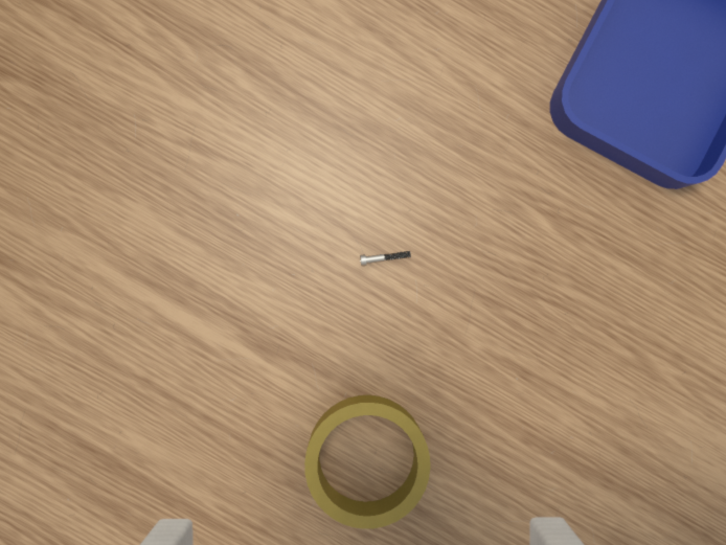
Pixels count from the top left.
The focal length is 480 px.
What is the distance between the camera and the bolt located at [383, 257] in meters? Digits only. 0.382
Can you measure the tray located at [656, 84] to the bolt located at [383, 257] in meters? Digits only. 0.266
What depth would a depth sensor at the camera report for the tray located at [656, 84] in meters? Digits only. 0.394
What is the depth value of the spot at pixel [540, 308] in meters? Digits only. 0.392
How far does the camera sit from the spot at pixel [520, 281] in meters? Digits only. 0.392
